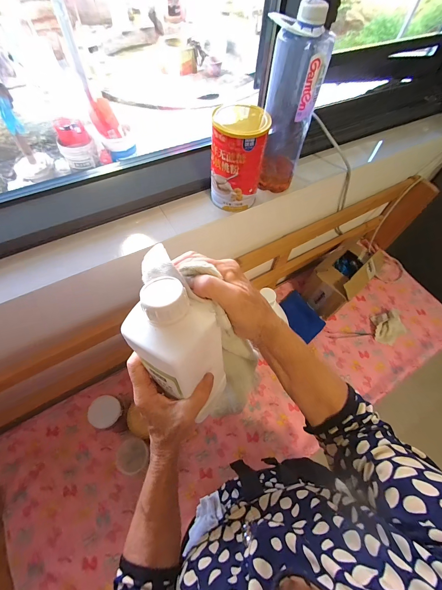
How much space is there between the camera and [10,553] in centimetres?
59.8

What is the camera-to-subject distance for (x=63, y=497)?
65.5 centimetres

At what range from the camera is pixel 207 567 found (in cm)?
25.8

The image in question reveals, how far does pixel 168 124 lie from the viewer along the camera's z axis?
2.227 meters

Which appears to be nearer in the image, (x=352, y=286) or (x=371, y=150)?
(x=352, y=286)

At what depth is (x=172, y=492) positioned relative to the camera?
0.308m

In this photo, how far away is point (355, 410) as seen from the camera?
0.298m

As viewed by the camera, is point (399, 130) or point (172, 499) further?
point (399, 130)

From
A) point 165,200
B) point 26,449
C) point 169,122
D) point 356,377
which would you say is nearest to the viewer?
point 165,200

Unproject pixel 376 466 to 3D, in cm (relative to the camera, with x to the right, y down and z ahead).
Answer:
(15.2, 16.9, 25.1)

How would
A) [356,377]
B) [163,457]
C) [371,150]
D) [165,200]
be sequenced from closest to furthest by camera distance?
[163,457] → [165,200] → [356,377] → [371,150]

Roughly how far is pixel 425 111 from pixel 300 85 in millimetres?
697

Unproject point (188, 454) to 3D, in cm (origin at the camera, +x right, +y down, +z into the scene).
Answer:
(-9.1, 44.6, 71.7)

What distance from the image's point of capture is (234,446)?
0.721m

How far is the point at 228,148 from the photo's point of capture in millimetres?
437

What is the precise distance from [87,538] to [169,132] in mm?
2587

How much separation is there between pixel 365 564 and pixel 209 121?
8.962ft

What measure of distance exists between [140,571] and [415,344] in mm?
1029

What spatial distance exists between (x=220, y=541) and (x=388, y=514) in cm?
18.4

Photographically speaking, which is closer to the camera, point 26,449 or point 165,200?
point 165,200

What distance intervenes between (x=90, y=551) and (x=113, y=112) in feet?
8.604

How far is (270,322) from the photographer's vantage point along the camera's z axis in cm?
26.1

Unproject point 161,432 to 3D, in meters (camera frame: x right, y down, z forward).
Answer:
(-0.067, 0.156, 0.291)
